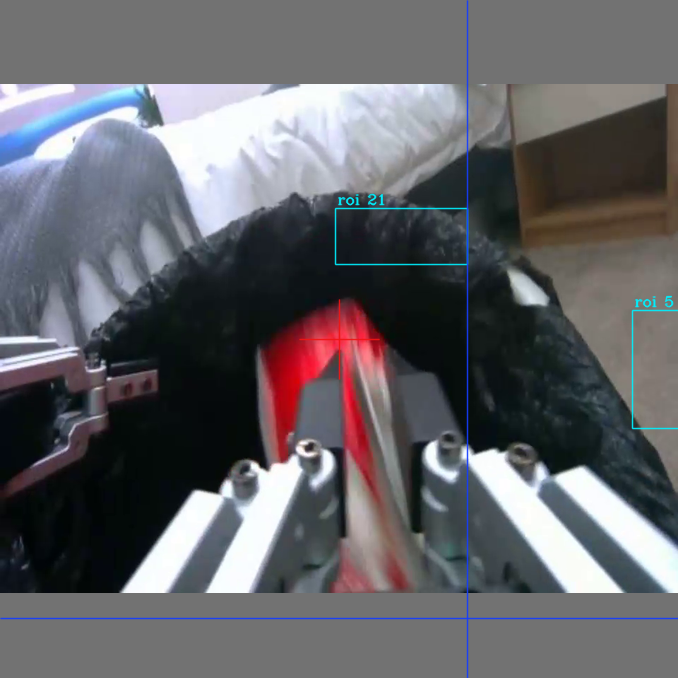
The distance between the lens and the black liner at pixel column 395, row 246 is 18 centimetres.
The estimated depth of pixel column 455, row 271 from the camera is 16 centimetres.
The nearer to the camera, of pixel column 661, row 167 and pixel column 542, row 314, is pixel column 542, row 314.
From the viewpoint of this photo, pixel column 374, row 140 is 81 centimetres away.
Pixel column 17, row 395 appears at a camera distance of 14 centimetres.
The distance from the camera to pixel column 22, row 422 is 14 centimetres.
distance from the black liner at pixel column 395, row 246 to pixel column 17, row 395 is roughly 17 centimetres
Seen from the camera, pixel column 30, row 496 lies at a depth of 15 centimetres.
